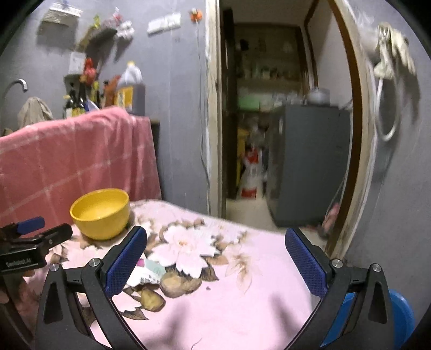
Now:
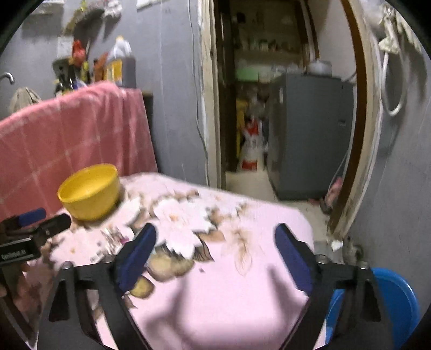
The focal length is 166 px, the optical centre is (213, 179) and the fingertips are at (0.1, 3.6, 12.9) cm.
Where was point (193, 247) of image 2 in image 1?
[201, 269]
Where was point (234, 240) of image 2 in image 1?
[236, 263]
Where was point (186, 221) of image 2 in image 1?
[194, 246]
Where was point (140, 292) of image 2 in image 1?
[152, 306]
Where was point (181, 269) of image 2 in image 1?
[190, 287]
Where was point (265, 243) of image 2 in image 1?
[263, 264]
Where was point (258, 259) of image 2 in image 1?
[257, 278]
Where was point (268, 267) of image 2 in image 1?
[266, 285]
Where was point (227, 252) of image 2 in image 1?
[230, 273]
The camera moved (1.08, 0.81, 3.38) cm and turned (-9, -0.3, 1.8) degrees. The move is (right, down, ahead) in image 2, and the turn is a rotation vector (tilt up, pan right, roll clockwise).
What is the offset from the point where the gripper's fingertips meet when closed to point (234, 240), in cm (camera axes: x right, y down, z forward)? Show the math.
Same point in image 1: (236, 263)
Lens distortion: too large to triangulate
Depth by eye: about 18.8 cm
Right of the camera: about 2.4 cm
Down from the camera: about 7.2 cm
From the fingertips = (right, down, depth) - fingertips = (2.4, 7.2, 18.8) - (0.1, 3.6, 12.9) = (2.3, 3.6, 5.9) cm
Would closing now pinch that exact spot? no
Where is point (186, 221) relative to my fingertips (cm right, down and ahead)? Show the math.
Same point in image 1: (194, 246)
Lens distortion: small
Corrected for the turn = (194, 246) rotated by (9, 0.3, -1.8) degrees = (197, 218)
Shift in x = 197 - 186 = 11 px
Pixels from centre = 197 - 213 = -16 px
Depth = (focal length * move right - pixels from centre * move ahead) / shift = (166 * 1.08 - (-16) * 3.38) / 11 = (179.28 - (-54.08)) / 11 = 233.36 / 11 = 21.2 cm
Right of the camera = (x - centre x) * depth / focal length = (186 - 213) * 21.2 / 166 = -3.4 cm
Down from the camera = (y - centre y) * depth / focal length = (221 - 179) * 21.2 / 166 = 5.4 cm
From the fingertips = (right, down, depth) - fingertips = (-3.4, 5.4, 21.2) - (0.1, 3.6, 12.9) = (-3.5, 1.8, 8.3) cm
Would closing now pinch that exact spot? no
